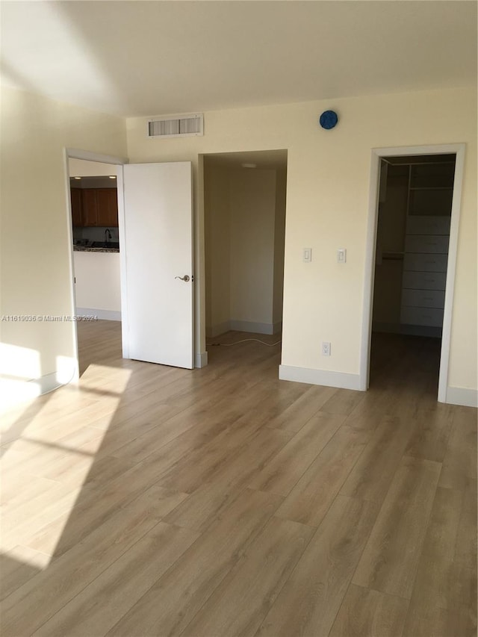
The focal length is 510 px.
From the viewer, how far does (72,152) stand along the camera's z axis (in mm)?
4469

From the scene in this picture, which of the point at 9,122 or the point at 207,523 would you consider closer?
the point at 207,523

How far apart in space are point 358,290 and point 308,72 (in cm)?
180

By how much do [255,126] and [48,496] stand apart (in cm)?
342

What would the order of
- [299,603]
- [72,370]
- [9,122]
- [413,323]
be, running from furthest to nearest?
[413,323], [72,370], [9,122], [299,603]

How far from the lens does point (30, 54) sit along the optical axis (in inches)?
124

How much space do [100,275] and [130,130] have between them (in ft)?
9.04

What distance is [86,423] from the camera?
375 cm

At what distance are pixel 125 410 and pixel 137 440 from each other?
1.93 ft

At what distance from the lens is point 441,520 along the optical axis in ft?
8.47

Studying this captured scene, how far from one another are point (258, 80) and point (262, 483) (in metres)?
2.75

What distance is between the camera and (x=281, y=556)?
2.29 m

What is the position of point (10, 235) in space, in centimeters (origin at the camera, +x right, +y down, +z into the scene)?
(-178, -65, 395)

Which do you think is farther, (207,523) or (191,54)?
(191,54)

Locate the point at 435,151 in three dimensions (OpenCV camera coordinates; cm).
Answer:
(153, -130, 395)

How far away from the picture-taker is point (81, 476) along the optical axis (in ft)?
9.76

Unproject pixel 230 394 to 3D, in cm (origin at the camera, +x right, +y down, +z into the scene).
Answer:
(-7, 66, 441)

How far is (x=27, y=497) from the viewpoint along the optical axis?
2748 millimetres

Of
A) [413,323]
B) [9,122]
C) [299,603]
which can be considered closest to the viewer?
[299,603]

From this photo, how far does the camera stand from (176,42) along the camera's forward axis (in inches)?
114

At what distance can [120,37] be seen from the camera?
2.83 m

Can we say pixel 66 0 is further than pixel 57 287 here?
No

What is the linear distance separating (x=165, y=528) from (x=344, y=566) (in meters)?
0.87
